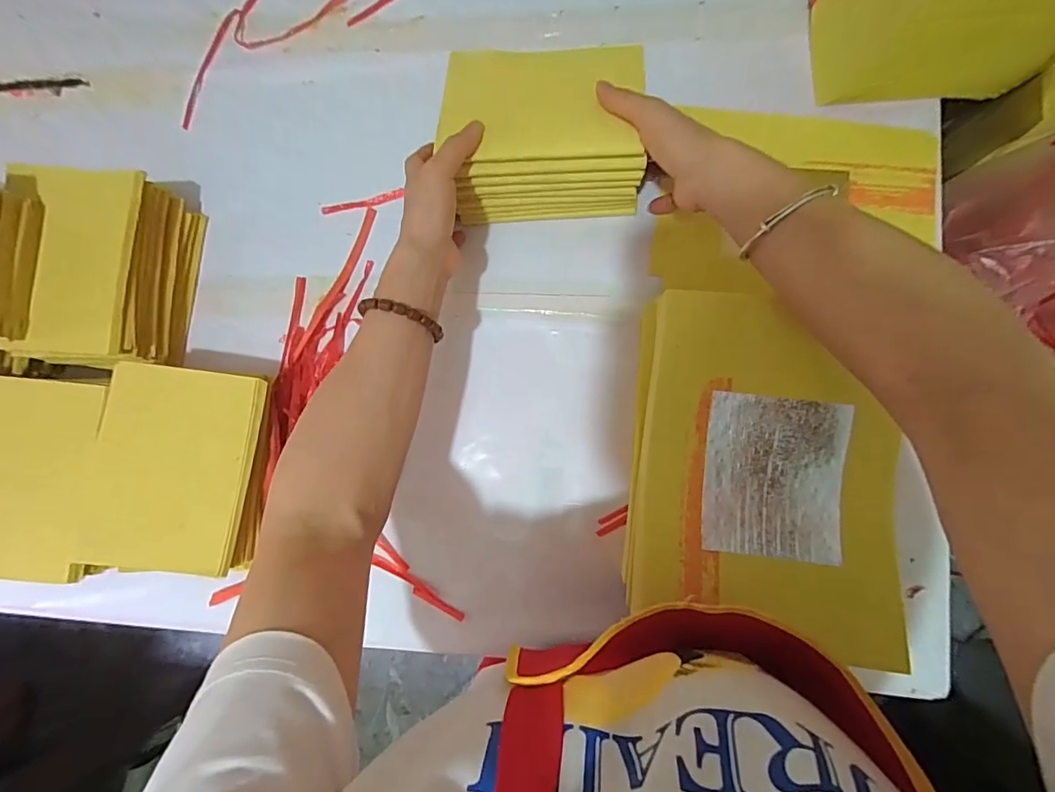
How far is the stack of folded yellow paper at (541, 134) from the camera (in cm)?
41.9
